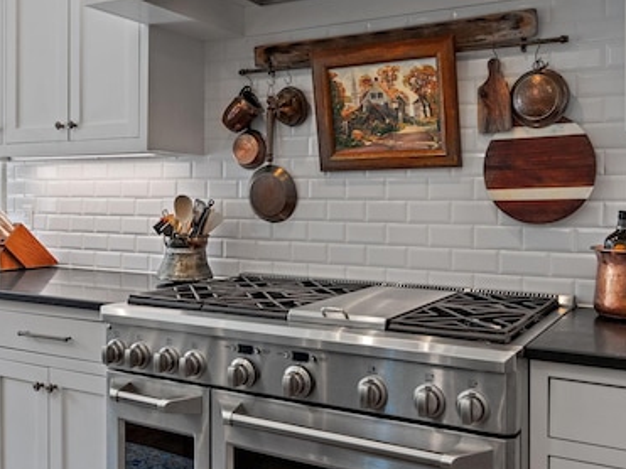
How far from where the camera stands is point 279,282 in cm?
253

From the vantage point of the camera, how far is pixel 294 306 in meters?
2.04

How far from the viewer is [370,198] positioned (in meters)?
2.53

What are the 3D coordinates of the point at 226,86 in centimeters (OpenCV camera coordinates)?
(-35, -60, 284)

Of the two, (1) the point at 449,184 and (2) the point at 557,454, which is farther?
(1) the point at 449,184

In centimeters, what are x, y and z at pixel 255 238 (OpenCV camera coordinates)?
(-23, 1, 279)

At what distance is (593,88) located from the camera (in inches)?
83.5

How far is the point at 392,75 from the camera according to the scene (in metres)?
2.43

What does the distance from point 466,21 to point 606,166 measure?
65 cm

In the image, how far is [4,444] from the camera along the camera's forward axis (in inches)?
104

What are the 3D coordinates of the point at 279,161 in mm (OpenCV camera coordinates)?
(-130, -285, 2716)

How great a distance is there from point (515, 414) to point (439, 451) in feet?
0.65

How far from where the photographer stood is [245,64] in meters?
2.78

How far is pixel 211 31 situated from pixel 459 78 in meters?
0.98

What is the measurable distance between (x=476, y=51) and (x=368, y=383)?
119 cm

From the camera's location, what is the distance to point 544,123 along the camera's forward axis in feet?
7.13

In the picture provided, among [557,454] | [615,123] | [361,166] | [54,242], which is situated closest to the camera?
[557,454]

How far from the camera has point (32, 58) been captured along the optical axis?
2.91m

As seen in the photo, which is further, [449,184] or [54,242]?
[54,242]

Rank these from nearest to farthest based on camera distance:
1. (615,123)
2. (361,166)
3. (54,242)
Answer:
(615,123) < (361,166) < (54,242)

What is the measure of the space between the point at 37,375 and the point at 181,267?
0.61 metres

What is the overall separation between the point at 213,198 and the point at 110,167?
0.58m
